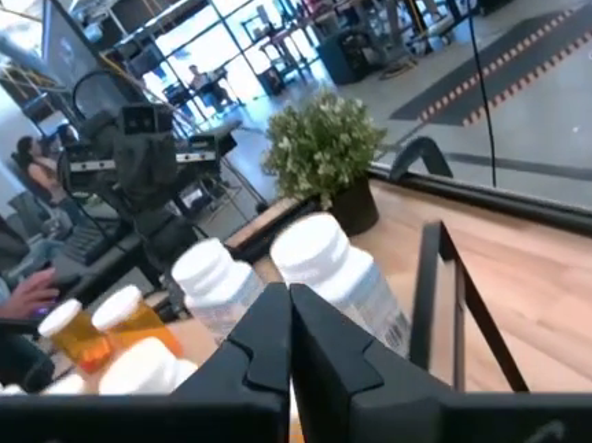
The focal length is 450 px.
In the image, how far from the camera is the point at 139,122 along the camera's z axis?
545mm

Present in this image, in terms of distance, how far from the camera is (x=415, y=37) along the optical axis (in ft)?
15.02

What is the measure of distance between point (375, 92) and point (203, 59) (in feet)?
5.72

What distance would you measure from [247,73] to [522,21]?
2466 mm

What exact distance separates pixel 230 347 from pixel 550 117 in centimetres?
277.4

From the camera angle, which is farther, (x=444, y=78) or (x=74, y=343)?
(x=444, y=78)

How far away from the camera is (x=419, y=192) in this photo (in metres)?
0.70

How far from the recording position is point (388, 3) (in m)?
4.59

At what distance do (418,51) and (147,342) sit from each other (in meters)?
4.98

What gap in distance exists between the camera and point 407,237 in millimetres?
618

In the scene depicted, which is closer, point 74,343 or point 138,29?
point 74,343

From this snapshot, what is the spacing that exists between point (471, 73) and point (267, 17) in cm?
213.3

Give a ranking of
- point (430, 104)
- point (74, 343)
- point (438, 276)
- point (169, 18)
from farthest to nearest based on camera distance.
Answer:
point (169, 18) > point (430, 104) > point (74, 343) > point (438, 276)

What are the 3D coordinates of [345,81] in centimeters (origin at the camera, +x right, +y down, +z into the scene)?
(54.8, -160.0, 518.2)

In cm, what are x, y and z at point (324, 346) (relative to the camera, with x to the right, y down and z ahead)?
(0.4, 2.0, 7.4)

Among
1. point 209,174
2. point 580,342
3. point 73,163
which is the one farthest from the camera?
point 209,174

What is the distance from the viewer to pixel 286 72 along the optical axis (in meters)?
4.72

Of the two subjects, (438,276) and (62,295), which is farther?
(62,295)

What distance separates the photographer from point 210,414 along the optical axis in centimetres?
3.4

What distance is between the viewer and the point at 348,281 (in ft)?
0.74

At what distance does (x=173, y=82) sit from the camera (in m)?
4.26

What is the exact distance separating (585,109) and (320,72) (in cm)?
301.0

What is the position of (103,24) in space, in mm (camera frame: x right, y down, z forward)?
(-1765, -1816, 3914)
